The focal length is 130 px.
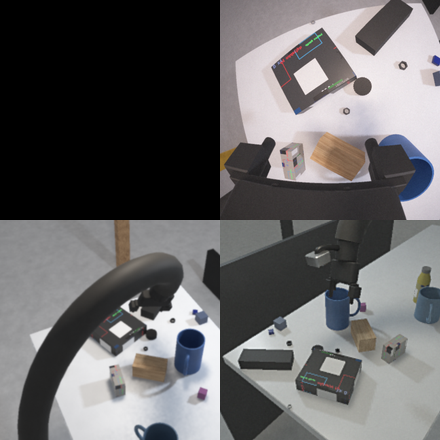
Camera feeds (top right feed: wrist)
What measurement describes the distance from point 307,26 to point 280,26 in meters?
1.352

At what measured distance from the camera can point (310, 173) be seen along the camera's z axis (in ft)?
0.991

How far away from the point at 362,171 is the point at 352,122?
116 mm

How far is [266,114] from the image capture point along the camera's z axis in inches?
12.45

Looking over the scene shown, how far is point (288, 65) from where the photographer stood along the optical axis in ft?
0.818

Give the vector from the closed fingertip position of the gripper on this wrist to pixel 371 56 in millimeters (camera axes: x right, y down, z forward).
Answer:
(91, -131, 144)

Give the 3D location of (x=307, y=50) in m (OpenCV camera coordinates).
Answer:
(-0.045, -0.113, 0.238)

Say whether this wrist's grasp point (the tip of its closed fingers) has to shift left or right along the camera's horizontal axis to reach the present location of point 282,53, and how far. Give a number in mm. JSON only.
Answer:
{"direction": "left", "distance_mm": 106}

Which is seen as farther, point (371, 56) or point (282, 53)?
point (282, 53)

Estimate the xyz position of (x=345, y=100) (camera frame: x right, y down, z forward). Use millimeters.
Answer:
(31, -19, 267)

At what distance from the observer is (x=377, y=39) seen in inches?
8.29

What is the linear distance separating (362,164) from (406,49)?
24.4cm

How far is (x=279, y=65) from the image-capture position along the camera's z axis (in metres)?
0.255

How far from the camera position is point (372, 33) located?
0.211m

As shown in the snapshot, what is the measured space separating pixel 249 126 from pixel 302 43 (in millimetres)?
268

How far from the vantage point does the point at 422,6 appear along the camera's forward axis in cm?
20.0

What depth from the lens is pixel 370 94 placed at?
10.00 inches

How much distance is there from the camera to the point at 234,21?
1.464 m

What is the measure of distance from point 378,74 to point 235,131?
1.979 m

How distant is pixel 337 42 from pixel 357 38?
0.169ft

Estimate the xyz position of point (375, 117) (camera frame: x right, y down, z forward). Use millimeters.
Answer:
(90, 16, 256)
